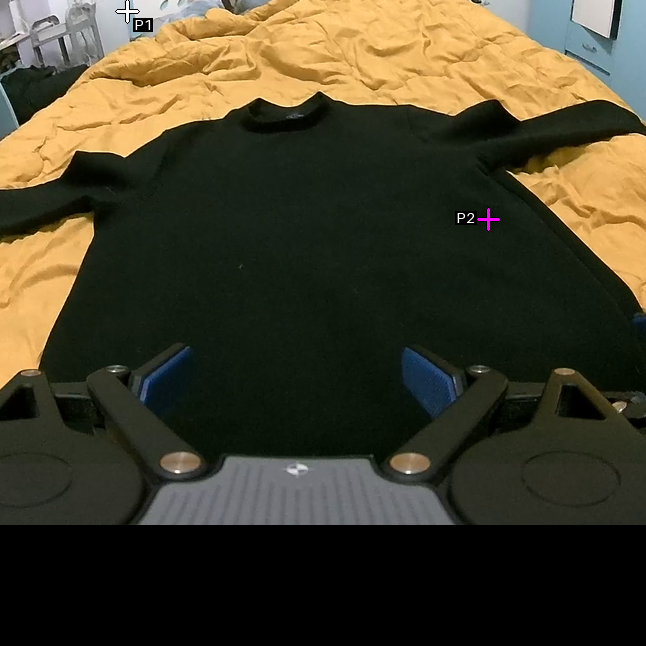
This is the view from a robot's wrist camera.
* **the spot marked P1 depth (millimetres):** 1569
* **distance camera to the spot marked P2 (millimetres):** 394
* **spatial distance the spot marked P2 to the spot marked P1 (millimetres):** 2121
